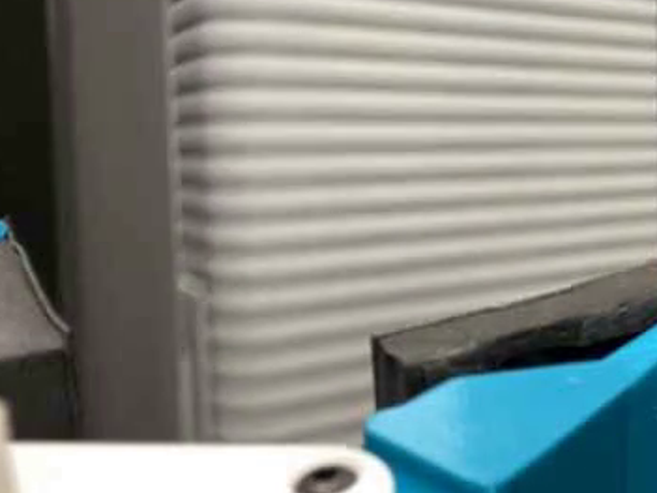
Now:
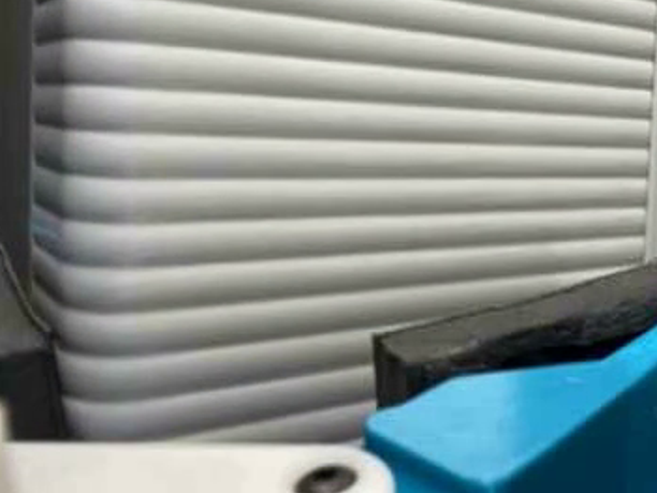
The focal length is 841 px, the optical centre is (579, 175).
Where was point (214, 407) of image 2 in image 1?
[322, 332]
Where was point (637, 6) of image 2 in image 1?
[639, 10]
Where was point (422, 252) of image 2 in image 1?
[473, 212]
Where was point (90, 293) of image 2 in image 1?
[229, 245]
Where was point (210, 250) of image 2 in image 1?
[313, 211]
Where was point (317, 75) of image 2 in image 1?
[385, 75]
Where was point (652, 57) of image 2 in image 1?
[656, 48]
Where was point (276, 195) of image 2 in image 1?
[359, 168]
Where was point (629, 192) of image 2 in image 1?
[644, 161]
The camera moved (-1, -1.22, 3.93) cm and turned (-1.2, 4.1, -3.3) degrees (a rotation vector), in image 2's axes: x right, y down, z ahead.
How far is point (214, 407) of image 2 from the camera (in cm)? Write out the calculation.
Same point in image 1: (322, 332)
Lens distortion: small
Corrected for the turn = (322, 332) rotated by (1.2, -4.1, 3.3) degrees = (247, 300)
Shift in y = 300 - 407 = -107 px
Pixels from centre = 300 - 175 = 125 px
Depth = (focal length × move down - pixels from centre × move ahead) / shift = (841 × (-1.22) - 125 × 3.93) / (-107) = (-1026.02 - 491.25) / (-107) = -1517.27 / (-107) = 14.2 cm
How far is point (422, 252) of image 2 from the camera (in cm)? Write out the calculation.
Same point in image 1: (473, 212)
Lens distortion: small
Corrected for the turn = (473, 212) rotated by (1.2, -4.1, 3.3) degrees = (410, 187)
Shift in y = 187 - 252 = -65 px
Pixels from centre = 187 - 175 = 12 px
Depth = (focal length × move down - pixels from centre × move ahead) / shift = (841 × (-1.22) - 12 × 3.93) / (-65) = (-1026.02 - 47.16) / (-65) = -1073.18 / (-65) = 16.5 cm
